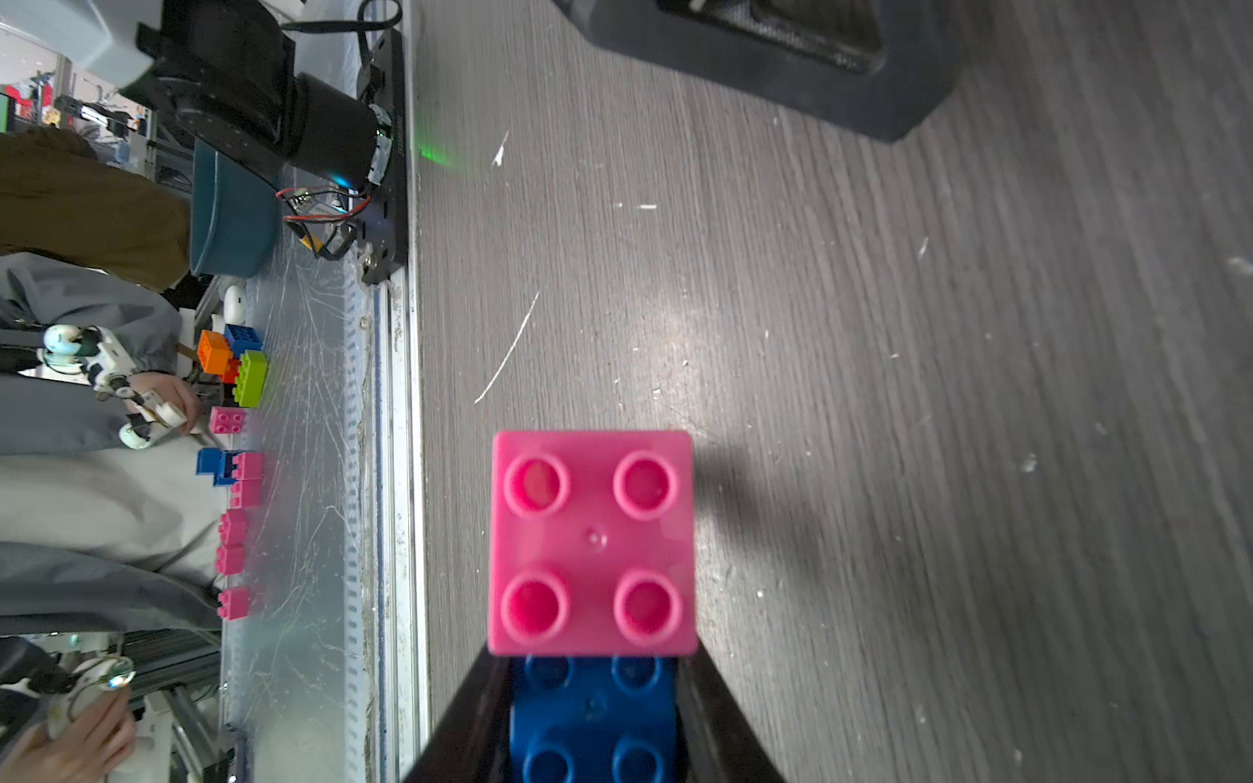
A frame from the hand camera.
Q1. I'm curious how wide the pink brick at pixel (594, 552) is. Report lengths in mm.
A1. 33 mm.

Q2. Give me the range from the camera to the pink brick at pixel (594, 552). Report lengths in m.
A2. 0.071 m.

